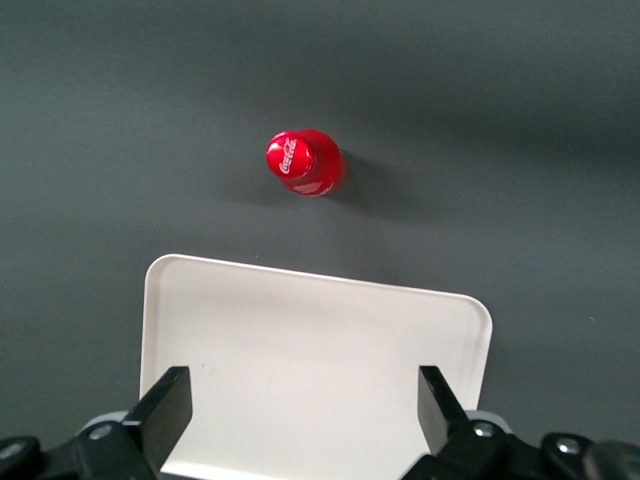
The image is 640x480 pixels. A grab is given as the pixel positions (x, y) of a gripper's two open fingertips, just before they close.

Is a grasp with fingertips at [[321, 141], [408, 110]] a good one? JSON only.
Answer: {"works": false, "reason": "finger_hits_object"}

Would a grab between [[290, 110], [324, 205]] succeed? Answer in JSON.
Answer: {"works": true}

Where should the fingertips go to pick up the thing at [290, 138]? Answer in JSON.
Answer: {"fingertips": [[287, 200], [326, 130]]}

